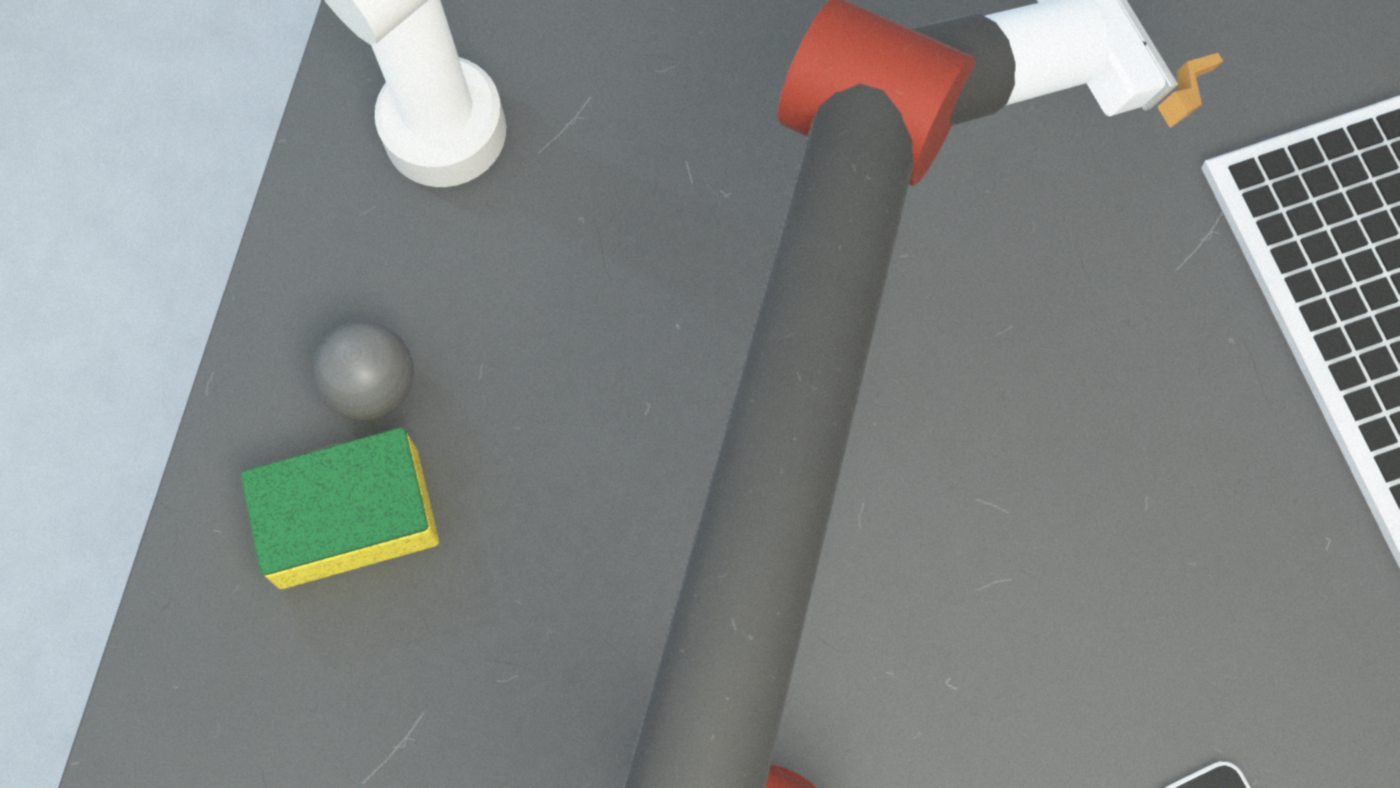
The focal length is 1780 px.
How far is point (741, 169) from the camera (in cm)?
107.5
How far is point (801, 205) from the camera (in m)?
0.801
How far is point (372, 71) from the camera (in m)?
1.108
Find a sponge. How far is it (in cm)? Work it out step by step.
Pixel: (339, 508)
Edge pixels: (252, 532), (425, 484)
Size in pixels = √((425 - 252)² + (532 - 484)²) = 180 px
True size ≈ 9.7 cm
Depth = focal length × true size / size in pixels = 1780 × 9.7 / 180 = 95.9 cm
